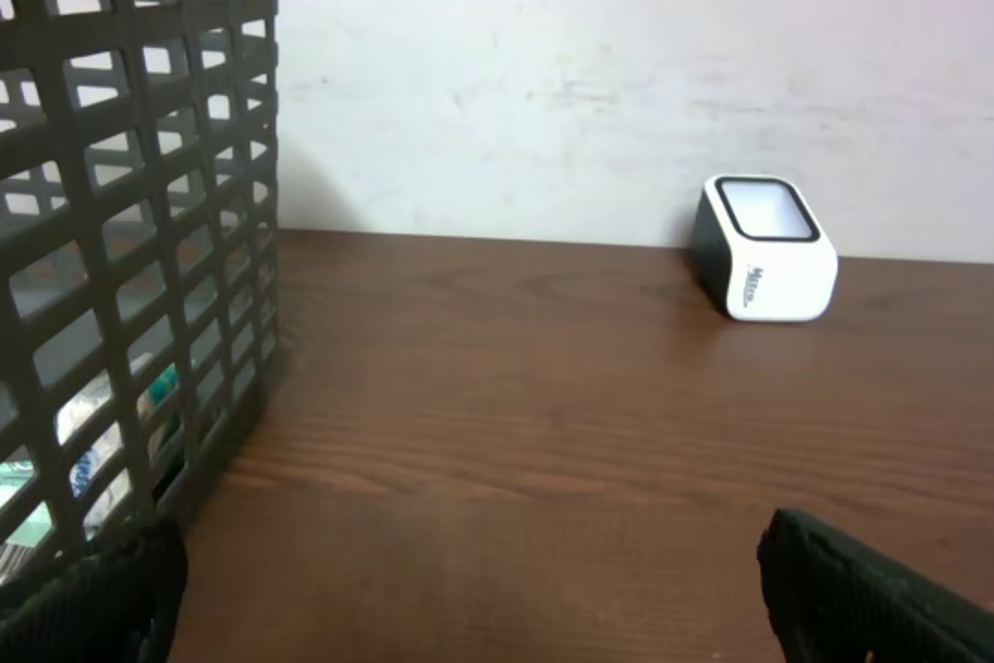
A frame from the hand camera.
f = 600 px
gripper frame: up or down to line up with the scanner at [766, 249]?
Down
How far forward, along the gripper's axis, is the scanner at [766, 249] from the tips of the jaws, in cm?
Roughly 37.6 cm
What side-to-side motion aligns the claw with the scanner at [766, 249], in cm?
23.2 cm right
